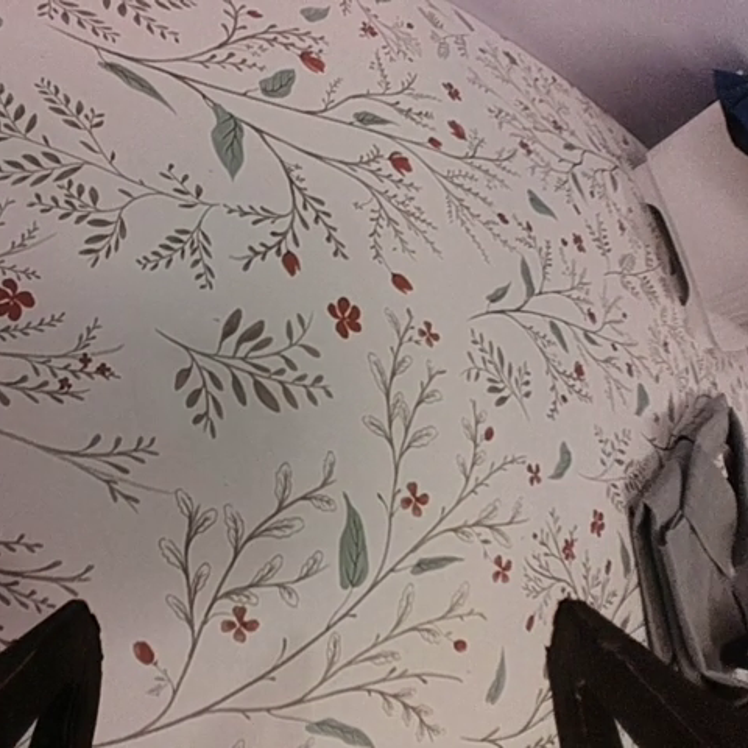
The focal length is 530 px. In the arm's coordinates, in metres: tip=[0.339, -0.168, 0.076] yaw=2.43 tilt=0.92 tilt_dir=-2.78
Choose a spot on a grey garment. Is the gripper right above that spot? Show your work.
Grey garment: pixel (703, 538)
Spot straight below the gripper: (199, 597)
Offset right in the image ~ 0.379 m
Offset up in the image ~ -0.003 m
Image right, in the arm's axes = (cos(yaw), sin(yaw)) = (cos(2.43), sin(2.43)) = (-0.757, 0.653)
Image up, in the arm's axes = (-sin(yaw), cos(yaw)) = (-0.653, -0.757)
Move = offset right * image right + offset up * image up = 0.379 * (-0.757, 0.653) + (-0.003) * (-0.653, -0.757) = (-0.285, 0.250) m
Goal = tip + move = (0.339, -0.168) + (-0.285, 0.250) = (0.054, 0.082) m
Length of the move = sqrt((-0.285)**2 + 0.250**2) = 0.379 m
Lined up (within 0.02 m)? 0.379 >= 0.02, so no
